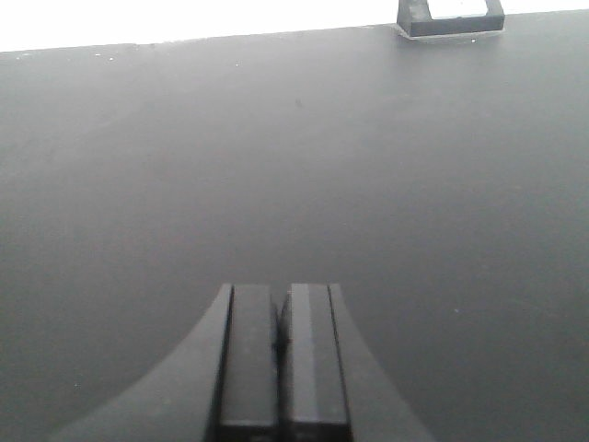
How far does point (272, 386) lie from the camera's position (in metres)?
0.08

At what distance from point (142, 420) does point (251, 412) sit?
0.02 m

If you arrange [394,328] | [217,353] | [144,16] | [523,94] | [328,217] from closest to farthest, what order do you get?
[217,353] < [394,328] < [328,217] < [523,94] < [144,16]

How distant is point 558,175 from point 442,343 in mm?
228

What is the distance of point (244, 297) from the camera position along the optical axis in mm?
107

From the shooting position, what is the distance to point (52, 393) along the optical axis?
0.820 ft

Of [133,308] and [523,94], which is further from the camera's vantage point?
[523,94]

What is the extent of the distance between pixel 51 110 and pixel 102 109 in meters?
0.07

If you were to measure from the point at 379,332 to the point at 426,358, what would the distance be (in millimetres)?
29

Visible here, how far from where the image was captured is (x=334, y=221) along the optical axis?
0.36 m

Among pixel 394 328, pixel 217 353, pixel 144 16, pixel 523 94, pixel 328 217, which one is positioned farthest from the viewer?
pixel 144 16

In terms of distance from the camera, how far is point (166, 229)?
37.2 cm

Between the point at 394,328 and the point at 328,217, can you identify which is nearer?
the point at 394,328

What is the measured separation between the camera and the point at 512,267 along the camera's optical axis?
30.9cm

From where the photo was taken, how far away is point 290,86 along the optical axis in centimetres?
62.2

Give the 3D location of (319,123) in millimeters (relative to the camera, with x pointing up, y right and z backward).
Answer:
(85, 40, -508)

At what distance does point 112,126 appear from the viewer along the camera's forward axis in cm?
54.0

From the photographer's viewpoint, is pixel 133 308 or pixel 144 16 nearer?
pixel 133 308

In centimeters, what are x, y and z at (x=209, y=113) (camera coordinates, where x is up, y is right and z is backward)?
(10.8, -9.4, -57.0)

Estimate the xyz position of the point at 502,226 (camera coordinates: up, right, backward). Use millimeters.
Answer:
(-20, 165, -347)

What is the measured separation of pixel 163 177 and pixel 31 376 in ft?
0.72

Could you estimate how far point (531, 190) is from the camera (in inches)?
15.21

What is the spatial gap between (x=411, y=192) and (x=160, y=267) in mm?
211
